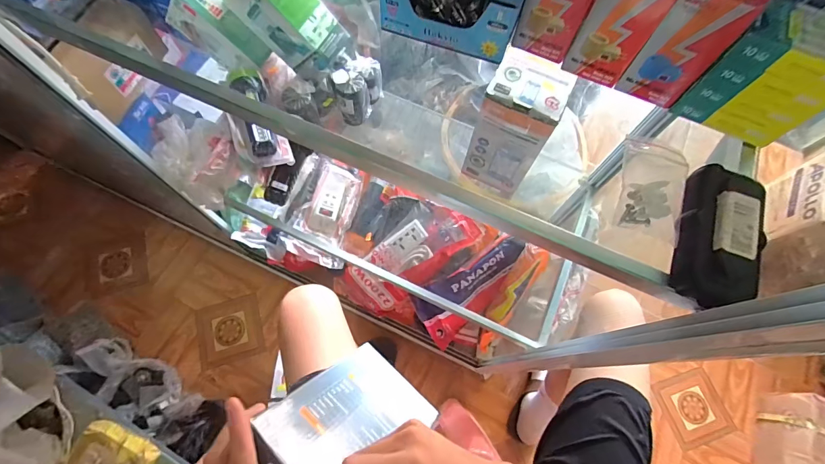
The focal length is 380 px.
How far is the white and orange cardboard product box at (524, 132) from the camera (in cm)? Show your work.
Opposite edges: (547, 60), (479, 183)
Actual span ≈ 22.8 cm
Span in the image = √((547 - 479)² + (183 - 60)²) = 141 px
Depth = focal length · actual span / span in the image = 380 · 22.8 / 141 = 61.4 cm
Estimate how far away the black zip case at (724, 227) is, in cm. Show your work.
Opposite edges: (726, 168), (702, 309)
Actual span ≈ 10.4 cm
Span in the image = √((726 - 702)² + (309 - 168)²) = 143 px
Depth = focal length · actual span / span in the image = 380 · 10.4 / 143 = 27.6 cm
